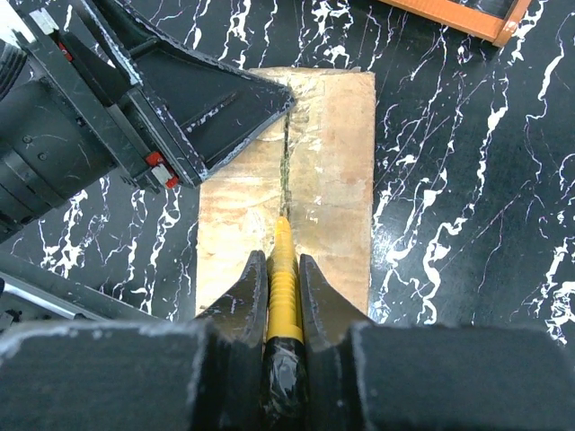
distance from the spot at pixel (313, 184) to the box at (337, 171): 1.6 cm.
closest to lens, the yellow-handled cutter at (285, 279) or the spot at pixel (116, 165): The yellow-handled cutter at (285, 279).
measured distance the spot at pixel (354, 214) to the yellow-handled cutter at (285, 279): 9.0 cm.
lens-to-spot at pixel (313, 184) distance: 20.6 cm.
